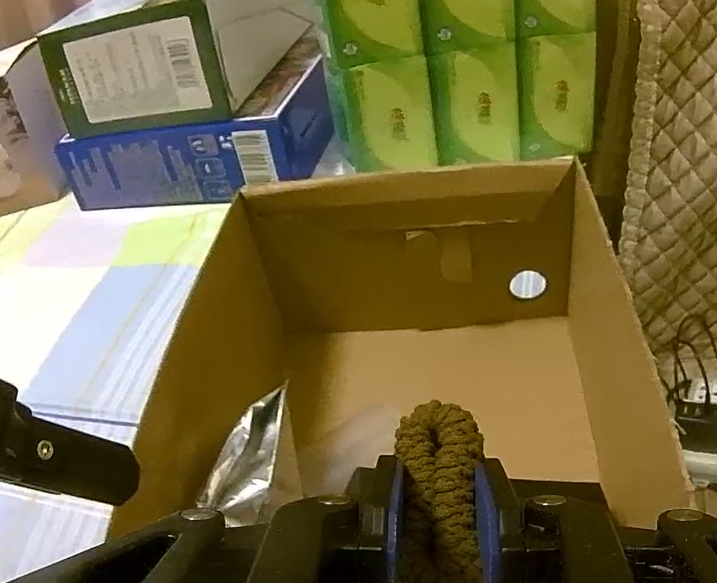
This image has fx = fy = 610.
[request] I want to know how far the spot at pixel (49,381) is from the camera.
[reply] 0.467 metres
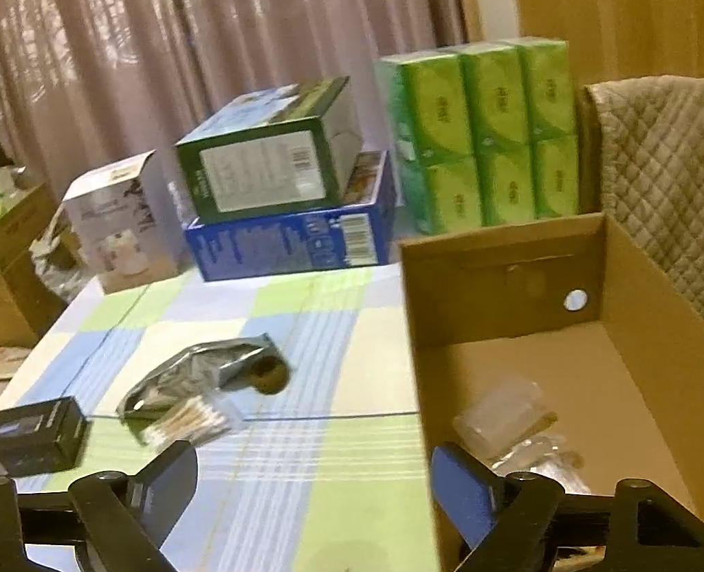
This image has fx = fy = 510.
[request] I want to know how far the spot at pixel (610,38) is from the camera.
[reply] 0.637 metres
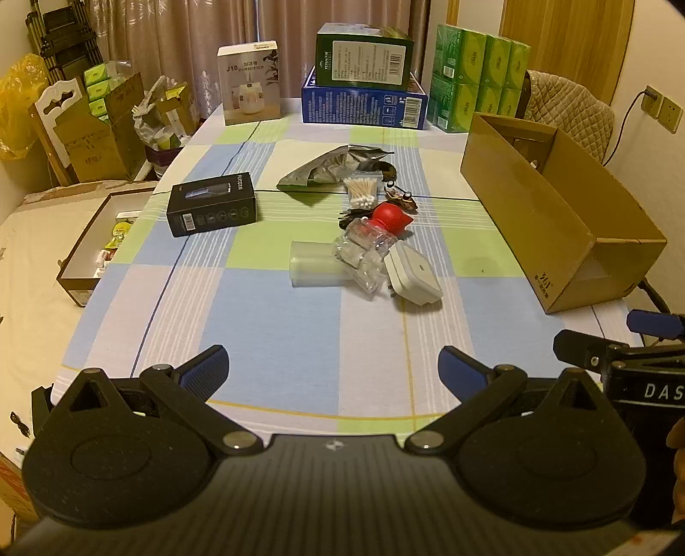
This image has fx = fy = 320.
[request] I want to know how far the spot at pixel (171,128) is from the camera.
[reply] 1.031 metres
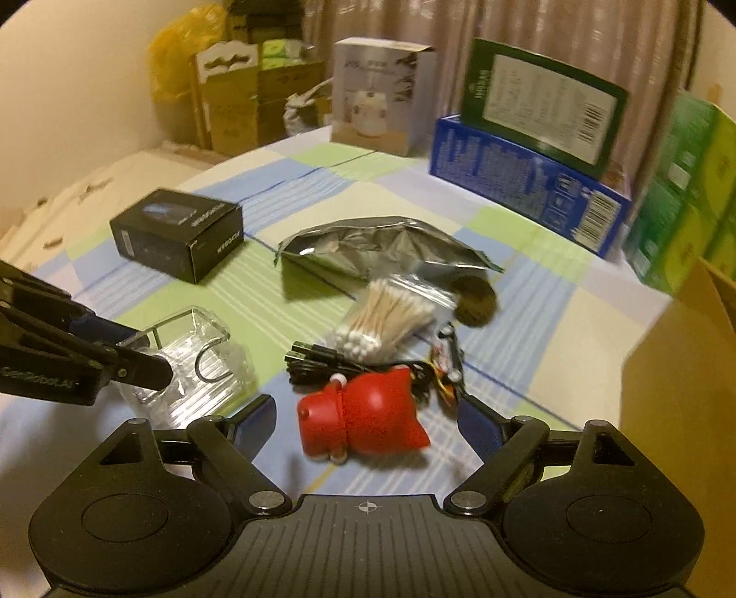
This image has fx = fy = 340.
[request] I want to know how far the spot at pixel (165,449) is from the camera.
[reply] 0.077 metres
